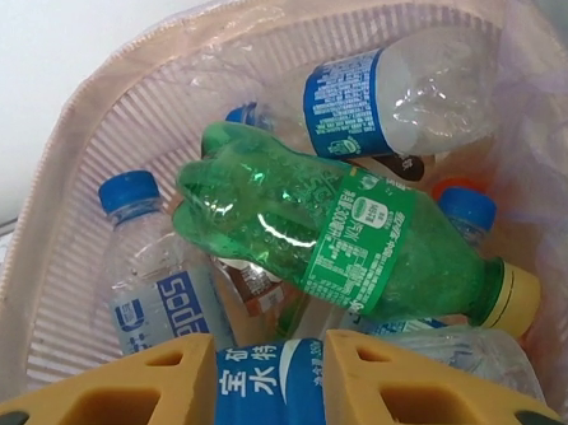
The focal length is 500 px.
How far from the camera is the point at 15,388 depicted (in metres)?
0.21

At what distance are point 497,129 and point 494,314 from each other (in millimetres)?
90

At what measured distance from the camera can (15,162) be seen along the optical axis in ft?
2.08

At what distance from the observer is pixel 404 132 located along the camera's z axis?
244 millimetres

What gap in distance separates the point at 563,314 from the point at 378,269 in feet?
0.23

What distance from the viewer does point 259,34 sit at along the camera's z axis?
10.92 inches

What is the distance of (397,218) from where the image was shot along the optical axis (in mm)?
204

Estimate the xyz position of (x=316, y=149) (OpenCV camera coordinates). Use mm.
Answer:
(17, -34, 266)

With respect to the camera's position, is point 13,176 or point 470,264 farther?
point 13,176

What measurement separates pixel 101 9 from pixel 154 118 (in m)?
0.26

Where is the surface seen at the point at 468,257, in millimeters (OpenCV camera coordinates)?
(79, 19, 220)

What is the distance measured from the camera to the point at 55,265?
0.807ft

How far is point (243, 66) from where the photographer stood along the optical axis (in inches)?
11.61

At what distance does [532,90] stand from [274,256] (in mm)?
127

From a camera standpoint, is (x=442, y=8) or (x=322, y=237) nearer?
(x=322, y=237)

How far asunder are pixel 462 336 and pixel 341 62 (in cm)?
14.8

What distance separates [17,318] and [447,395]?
205 mm

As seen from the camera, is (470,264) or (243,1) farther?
(243,1)

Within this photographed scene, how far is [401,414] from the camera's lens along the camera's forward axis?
0.08 metres

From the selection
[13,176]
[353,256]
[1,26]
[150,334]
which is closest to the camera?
[353,256]

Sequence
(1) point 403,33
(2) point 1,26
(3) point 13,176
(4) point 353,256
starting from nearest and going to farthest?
(4) point 353,256
(1) point 403,33
(2) point 1,26
(3) point 13,176

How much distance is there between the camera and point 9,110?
0.56 m

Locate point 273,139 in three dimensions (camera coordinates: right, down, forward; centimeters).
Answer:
(-0.5, -3.3, 22.6)
